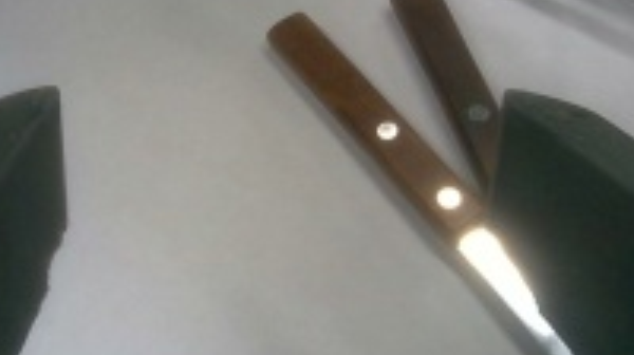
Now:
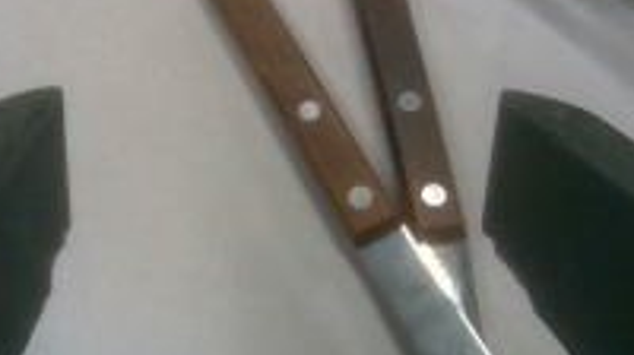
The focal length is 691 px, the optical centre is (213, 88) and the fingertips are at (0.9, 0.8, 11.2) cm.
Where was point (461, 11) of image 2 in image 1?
[509, 35]
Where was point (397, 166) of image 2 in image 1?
[477, 169]
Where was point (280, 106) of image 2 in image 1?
[358, 130]
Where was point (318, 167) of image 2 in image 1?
[401, 178]
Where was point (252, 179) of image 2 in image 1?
[339, 199]
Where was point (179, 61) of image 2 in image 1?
[256, 107]
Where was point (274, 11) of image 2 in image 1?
[339, 52]
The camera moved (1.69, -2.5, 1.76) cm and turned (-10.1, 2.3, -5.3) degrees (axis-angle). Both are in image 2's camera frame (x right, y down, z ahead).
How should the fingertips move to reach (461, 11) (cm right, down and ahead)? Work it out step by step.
Match in image 1: (509, 35)
Lens distortion: small
With the camera's turn undone = (509, 35) rotated by (10.1, -2.3, 5.3) degrees = (493, -61)
Parallax in y = -61 - 11 = -72 px
Pixels from centre = -61 - 88 = -149 px
Depth = (focal length * move down - pixels from centre * move ahead) / parallax = (691 * (-2.5) - (-149) * 1.76) / (-72) = (-1727.5 - (-262.24)) / (-72) = -1465.26 / (-72) = 20.4 cm
Right of the camera = (x - centre x) * depth / focal length = (461 - 213) * 20.4 / 691 = 7.3 cm
Down from the camera = (y - centre y) * depth / focal length = (11 - 88) * 20.4 / 691 = -2.3 cm
Offset = (right, down, depth) - fingertips = (7.3, -2.3, 20.4) - (0.9, 0.8, 11.2) = (6.4, -3.1, 9.2) cm
Between the fingers? no
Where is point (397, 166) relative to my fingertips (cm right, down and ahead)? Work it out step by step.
Match in image 1: (477, 169)
Lens distortion: small
With the camera's turn undone = (477, 169) rotated by (10.1, -2.3, 5.3) degrees = (441, 69)
Parallax in y = 69 - 166 = -97 px
Pixels from centre = 69 - 88 = -19 px
Depth = (focal length * move down - pixels from centre * move ahead) / parallax = (691 * (-2.5) - (-19) * 1.76) / (-97) = (-1727.5 - (-33.44)) / (-97) = -1694.06 / (-97) = 17.5 cm
Right of the camera = (x - centre x) * depth / focal length = (397 - 213) * 17.5 / 691 = 4.7 cm
Down from the camera = (y - centre y) * depth / focal length = (166 - 88) * 17.5 / 691 = 2.0 cm
Offset = (right, down, depth) - fingertips = (4.7, 2.0, 17.5) - (0.9, 0.8, 11.2) = (3.8, 1.2, 6.3) cm
Between the fingers? no
